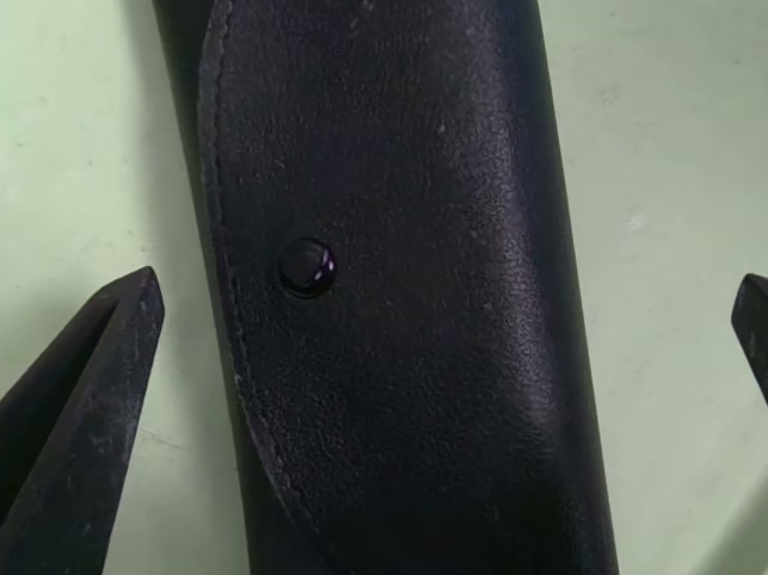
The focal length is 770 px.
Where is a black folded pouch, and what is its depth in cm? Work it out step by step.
Location: (400, 282)
Edges: (219, 325), (575, 265)
Span in the image = √((575 - 219)² + (325 - 265)²) = 361 px
Physical span ≈ 6.4 cm
Depth = focal length · physical span / span in the image = 770 · 6.4 / 361 = 13.7 cm
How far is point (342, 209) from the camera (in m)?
0.131
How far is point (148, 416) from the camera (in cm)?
16.2
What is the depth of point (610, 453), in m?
0.175
